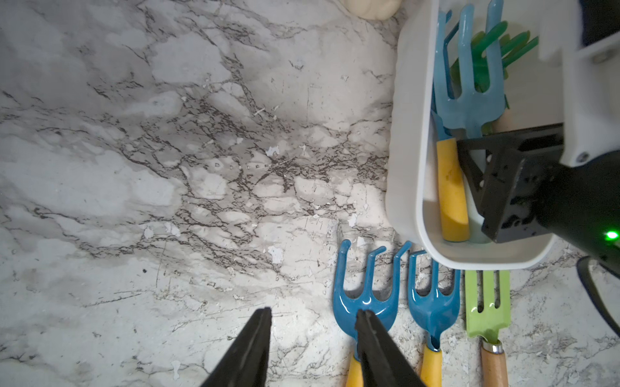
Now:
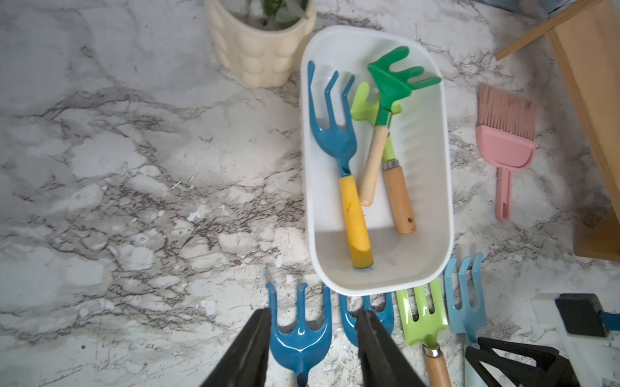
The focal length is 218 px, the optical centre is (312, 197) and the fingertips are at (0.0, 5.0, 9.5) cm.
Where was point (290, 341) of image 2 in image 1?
[353, 307]
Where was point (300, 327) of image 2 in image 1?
[366, 294]
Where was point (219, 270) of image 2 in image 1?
[291, 217]
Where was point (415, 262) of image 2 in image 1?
[506, 246]
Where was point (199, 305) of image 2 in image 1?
[266, 250]
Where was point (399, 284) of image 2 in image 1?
[493, 263]
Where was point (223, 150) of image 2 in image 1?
[312, 83]
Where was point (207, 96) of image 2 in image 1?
[304, 15]
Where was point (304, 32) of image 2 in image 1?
out of view
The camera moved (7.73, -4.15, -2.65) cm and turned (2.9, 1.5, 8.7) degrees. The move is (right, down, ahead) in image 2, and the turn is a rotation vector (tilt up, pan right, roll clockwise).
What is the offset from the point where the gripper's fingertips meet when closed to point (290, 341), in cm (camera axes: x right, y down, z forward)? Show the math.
In image 1: (353, 307)
Lens distortion: small
Corrected for the turn = (353, 307) rotated by (-2.9, -1.5, -8.7) degrees = (365, 313)
Parallax in x = 365 - 290 = 75 px
Pixels from centre = 365 - 312 = 53 px
Depth = (focal length × move right - pixels from centre × move ahead) / parallax = (218 × 7.73 - 53 × (-2.65)) / 75 = (1685.14 - (-140.45)) / 75 = 1825.59 / 75 = 24.3 cm
Right of the camera ≈ -2.5 cm
Down from the camera ≈ 15.0 cm
From the fingertips = (right, down, depth) - fingertips = (-2.5, 15.0, 24.3) - (0.0, 5.0, 9.5) = (-2.5, 10.0, 14.8) cm
Between the fingers? no
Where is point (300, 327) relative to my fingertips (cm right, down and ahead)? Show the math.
In image 1: (366, 294)
Lens distortion: small
Corrected for the turn = (366, 294) rotated by (-2.9, -1.5, -8.7) degrees = (376, 298)
Parallax in x = 376 - 300 = 76 px
Pixels from centre = 376 - 312 = 64 px
Depth = (focal length × move right - pixels from centre × move ahead) / parallax = (218 × 7.73 - 64 × (-2.65)) / 76 = (1685.14 - (-169.6)) / 76 = 1854.74 / 76 = 24.4 cm
Right of the camera ≈ -1.4 cm
Down from the camera ≈ 13.6 cm
From the fingertips = (right, down, depth) - fingertips = (-1.4, 13.6, 24.4) - (0.0, 5.0, 9.5) = (-1.4, 8.6, 14.9) cm
Between the fingers? no
